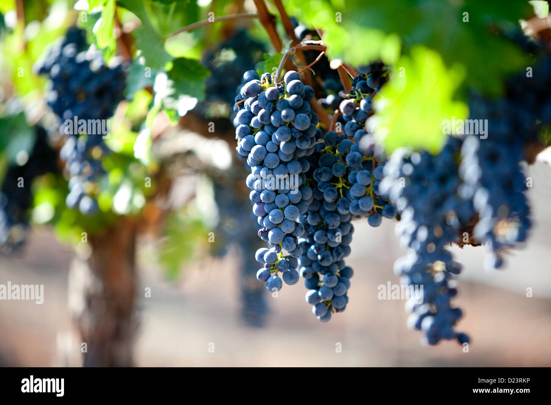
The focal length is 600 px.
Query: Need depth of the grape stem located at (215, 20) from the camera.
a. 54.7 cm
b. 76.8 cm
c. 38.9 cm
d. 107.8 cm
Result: a
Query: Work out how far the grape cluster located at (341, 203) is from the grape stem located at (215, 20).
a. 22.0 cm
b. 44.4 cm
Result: a
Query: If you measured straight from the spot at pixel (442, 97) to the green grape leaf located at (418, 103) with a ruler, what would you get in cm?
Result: 1.4 cm
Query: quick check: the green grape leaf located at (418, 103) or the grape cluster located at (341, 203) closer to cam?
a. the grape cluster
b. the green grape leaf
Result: b
